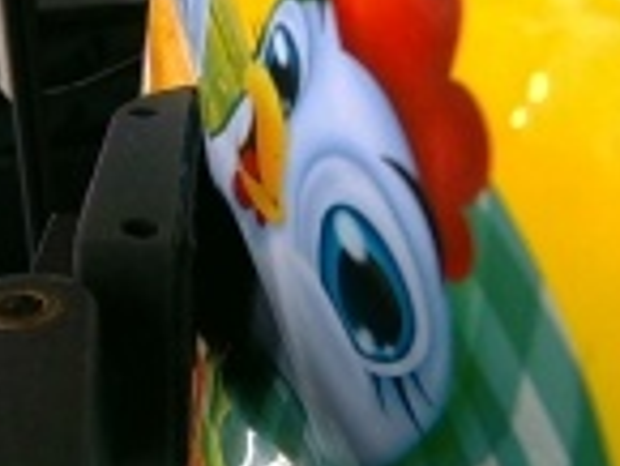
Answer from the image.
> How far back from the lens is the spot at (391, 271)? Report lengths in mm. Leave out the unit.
73
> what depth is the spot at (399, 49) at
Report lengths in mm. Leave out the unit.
68
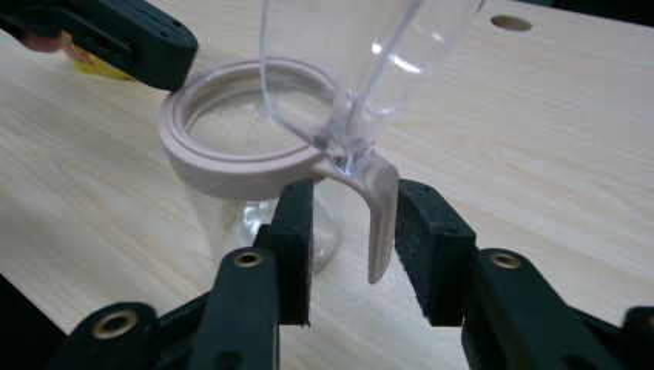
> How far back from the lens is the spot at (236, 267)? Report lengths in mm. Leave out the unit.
67
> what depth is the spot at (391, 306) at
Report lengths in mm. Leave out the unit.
178
